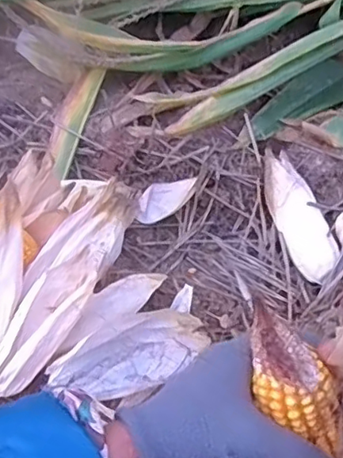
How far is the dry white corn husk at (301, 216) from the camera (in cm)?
82.3
